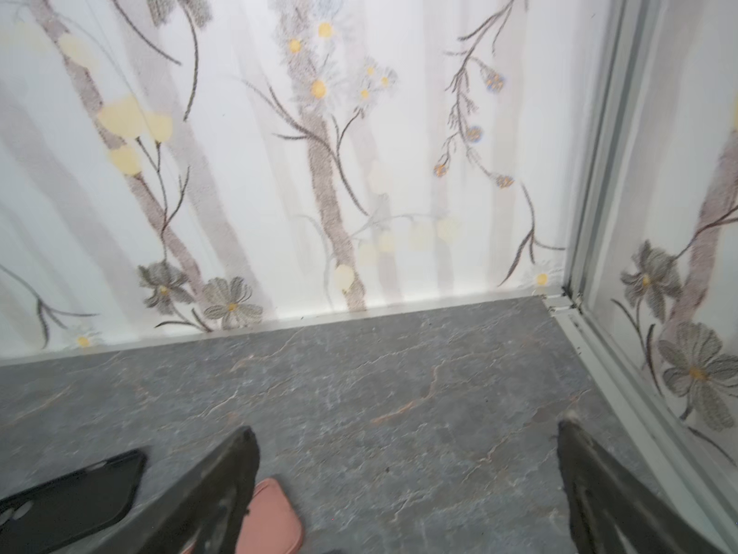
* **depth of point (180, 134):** 18 in
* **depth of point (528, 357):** 16 in
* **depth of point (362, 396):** 16 in
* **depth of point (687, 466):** 12 in
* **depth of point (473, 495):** 12 in
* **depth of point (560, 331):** 17 in
